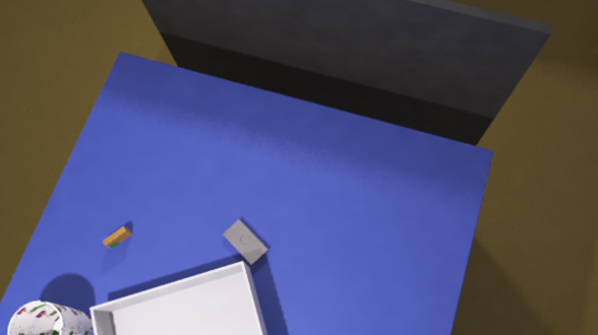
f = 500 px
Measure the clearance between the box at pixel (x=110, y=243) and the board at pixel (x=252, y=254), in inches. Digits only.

7.8

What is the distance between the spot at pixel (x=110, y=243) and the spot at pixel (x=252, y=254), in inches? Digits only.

11.7

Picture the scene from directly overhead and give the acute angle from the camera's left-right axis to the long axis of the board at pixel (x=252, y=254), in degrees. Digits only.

47

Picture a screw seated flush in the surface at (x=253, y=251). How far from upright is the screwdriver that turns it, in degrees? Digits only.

0

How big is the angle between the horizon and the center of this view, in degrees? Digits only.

69

